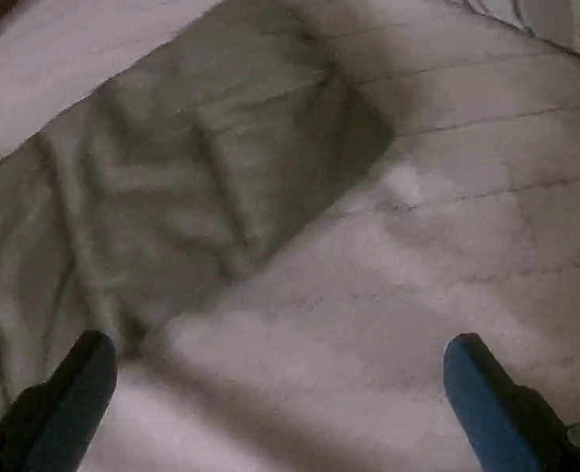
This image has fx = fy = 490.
(1) Is the surface at <563, 293> more in the foreground than the surface at <0, 459>? Return a boolean.
Solution: False
(2) please estimate depth for the surface at <163, 91>
A rough figure will do.
Solution: 23 centimetres
(3) Estimate how far from the lens the surface at <445, 167> is. A rough figure will do.
Solution: 20 centimetres
(4) In the actual world, the surface at <0, 459> is how far from the surface at <430, 4>? A rough figure will do.
Solution: 28 centimetres
(5) Estimate how far from the lens the surface at <430, 4> is. A rough figure will do.
Solution: 24 centimetres
(6) The surface at <72, 205> is how far from the camera? A rough figure will do.
Solution: 22 centimetres
(7) Distance of the surface at <545, 68> from the lens? A rough figure will do.
Solution: 20 centimetres
